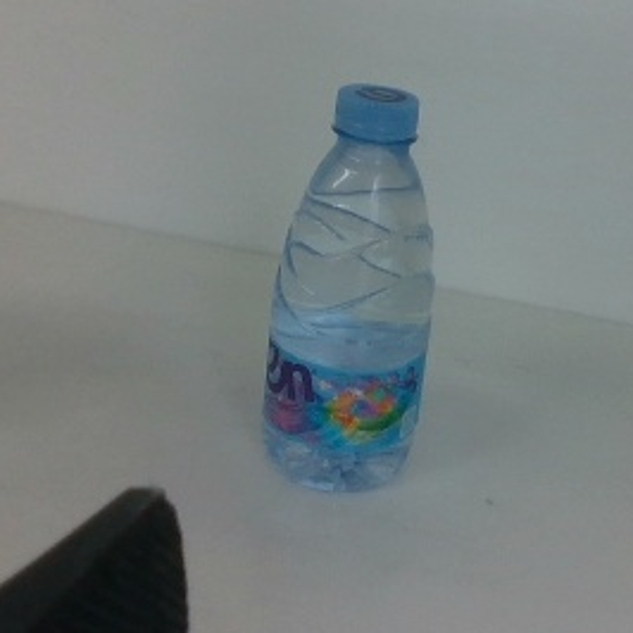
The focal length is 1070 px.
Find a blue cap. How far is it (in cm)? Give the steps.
Location: (377, 108)
Edge pixels: (335, 109), (418, 119)
Apparent span = sqrt((418 - 335)^2 + (119 - 109)^2) = 84 px
True span ≈ 3.2 cm
Distance from the camera = focal length * true span / apparent span = 1070 * 3.2 / 84 = 40.8 cm
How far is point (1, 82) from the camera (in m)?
0.671
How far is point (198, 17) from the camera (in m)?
0.639
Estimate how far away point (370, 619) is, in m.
0.390
